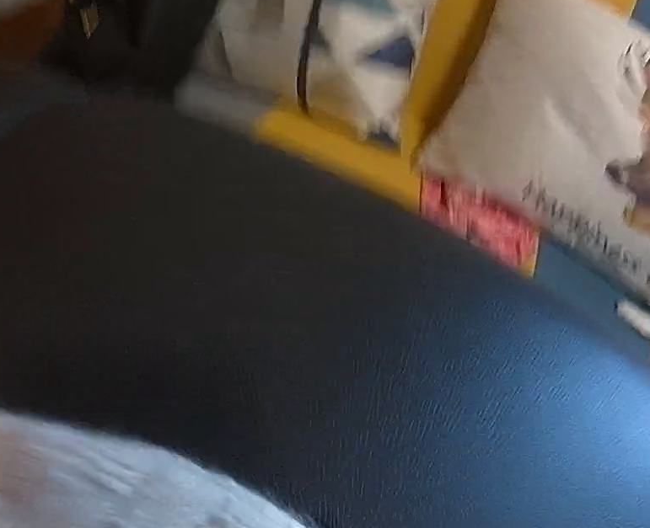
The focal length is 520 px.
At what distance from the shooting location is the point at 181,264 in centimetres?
17.4

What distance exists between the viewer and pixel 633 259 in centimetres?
55.0

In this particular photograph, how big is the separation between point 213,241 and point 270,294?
0.032m

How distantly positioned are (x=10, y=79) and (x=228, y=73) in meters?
0.452

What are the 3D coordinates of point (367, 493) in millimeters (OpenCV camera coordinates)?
(12, 60, 128)

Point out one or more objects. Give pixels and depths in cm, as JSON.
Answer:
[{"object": "triangle-pattern cushion", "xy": [373, 14], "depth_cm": 57.1}, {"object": "dark table", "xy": [357, 326], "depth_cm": 16.9}, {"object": "black bag", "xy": [146, 14], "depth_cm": 56.0}, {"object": "deer cushion", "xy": [635, 174], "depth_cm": 51.2}]

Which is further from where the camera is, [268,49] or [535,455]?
[268,49]

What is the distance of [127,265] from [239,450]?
0.078 meters

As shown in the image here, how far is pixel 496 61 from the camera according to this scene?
57.8cm

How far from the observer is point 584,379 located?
17.7 cm

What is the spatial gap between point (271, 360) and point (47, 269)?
0.277 feet

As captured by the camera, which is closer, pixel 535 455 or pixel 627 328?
pixel 535 455

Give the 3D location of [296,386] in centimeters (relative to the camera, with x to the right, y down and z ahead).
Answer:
(-0.8, 3.5, 14.7)

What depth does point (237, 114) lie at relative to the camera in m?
0.622

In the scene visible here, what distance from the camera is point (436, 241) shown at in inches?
8.33

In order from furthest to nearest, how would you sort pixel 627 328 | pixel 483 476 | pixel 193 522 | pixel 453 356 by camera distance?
pixel 627 328
pixel 453 356
pixel 483 476
pixel 193 522

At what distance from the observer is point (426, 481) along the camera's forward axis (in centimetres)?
13.4

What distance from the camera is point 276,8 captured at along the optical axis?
2.006ft
